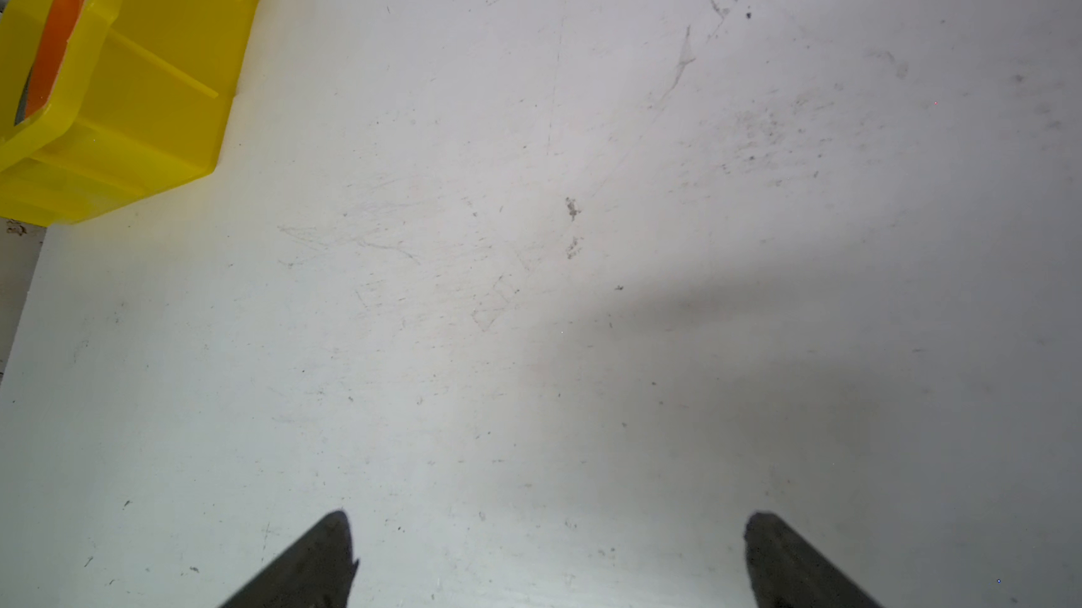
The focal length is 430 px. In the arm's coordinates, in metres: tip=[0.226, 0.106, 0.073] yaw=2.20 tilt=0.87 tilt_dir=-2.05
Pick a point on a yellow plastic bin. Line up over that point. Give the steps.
Yellow plastic bin: pixel (123, 137)
Where the gripper would land: (628, 493)
Error right in the picture ≈ -0.342 m
Error up in the picture ≈ 0.213 m
Picture right, in the arm's axes = (cos(yaw), sin(yaw)) = (cos(2.20), sin(2.20)) = (-0.589, 0.808)
Picture up, in the arm's axes = (-sin(yaw), cos(yaw)) = (-0.808, -0.589)
Move = error right * picture right + error up * picture up = -0.342 * (-0.589, 0.808) + 0.213 * (-0.808, -0.589) = (0.029, -0.402) m
Target = tip + move = (0.226, 0.106) + (0.029, -0.402) = (0.255, -0.296) m
Length of the move = sqrt(0.029^2 + (-0.402)^2) = 0.403 m
Lined up already (within 0.02 m)? 0.403 >= 0.02, so no
